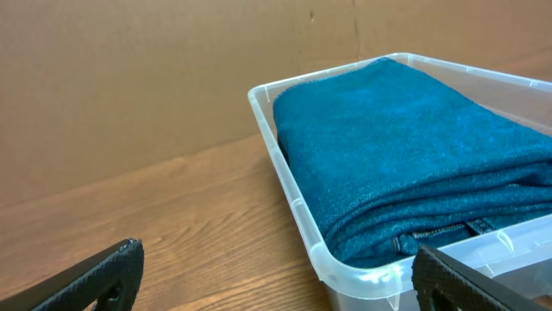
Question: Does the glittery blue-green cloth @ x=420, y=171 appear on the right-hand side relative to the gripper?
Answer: Yes

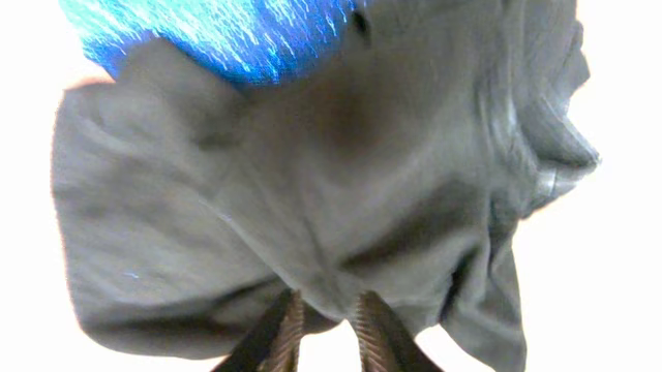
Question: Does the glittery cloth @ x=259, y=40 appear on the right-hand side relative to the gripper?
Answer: No

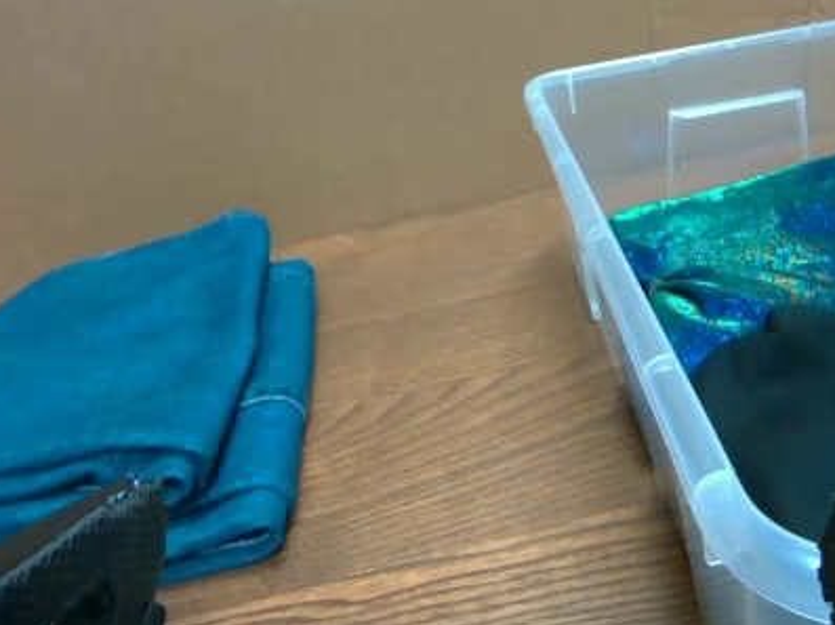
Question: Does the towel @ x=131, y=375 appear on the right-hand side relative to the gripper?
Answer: No

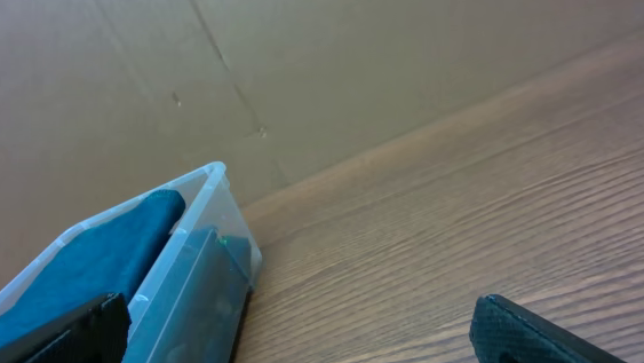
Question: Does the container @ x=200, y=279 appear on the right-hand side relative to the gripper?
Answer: No

